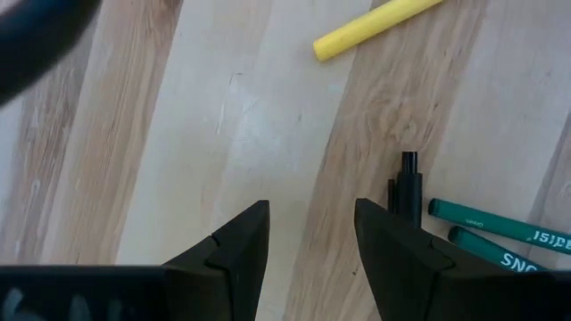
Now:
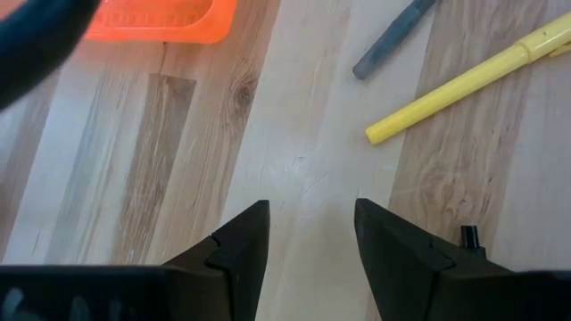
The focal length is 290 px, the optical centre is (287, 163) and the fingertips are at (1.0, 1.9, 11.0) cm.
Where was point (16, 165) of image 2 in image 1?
out of view
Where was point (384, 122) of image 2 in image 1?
[335, 35]
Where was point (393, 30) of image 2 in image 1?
out of view
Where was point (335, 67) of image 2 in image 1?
out of view
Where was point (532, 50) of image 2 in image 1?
out of view
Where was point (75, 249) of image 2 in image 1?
out of view
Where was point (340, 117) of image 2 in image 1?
[286, 27]
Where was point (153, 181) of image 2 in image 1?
[58, 99]
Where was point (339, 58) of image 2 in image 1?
out of view
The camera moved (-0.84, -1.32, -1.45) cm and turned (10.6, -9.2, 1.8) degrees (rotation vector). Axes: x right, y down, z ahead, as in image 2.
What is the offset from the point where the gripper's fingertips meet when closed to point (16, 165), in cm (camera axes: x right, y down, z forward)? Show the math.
In image 1: out of view, so can't triangulate
Depth by eye ~ 23.3 cm
Right of the camera ~ -22.1 cm
Down from the camera ~ 0.2 cm
Offset = (right, down, depth) - fingertips = (-22.1, 0.2, 23.3) - (1.0, 1.9, 11.0) = (-23.1, -1.7, 12.3) cm
Between the fingers? no
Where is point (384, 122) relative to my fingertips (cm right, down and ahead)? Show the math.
In image 1: (335, 35)
Lens distortion: small
Corrected for the turn = (335, 35) rotated by (-10.6, 9.2, -1.8) degrees = (377, 89)
Disparity in y = 89 - 122 = -33 px
Pixels from centre = 89 - 163 = -74 px
Depth = (focal length * move down - pixels from centre * move ahead) / disparity = (290 * (-1.32) - (-74) * (-1.45)) / (-33) = (-382.8 - 107.3) / (-33) = -490.1 / (-33) = 14.9 cm
Right of the camera = (x - centre x) * depth / focal length = (384 - 287) * 14.9 / 290 = 5.0 cm
Down from the camera = (y - centre y) * depth / focal length = (122 - 163) * 14.9 / 290 = -2.1 cm
Offset = (right, down, depth) - fingertips = (5.0, -2.1, 14.9) - (1.0, 1.9, 11.0) = (4.0, -4.0, 3.9) cm
Between the fingers? no
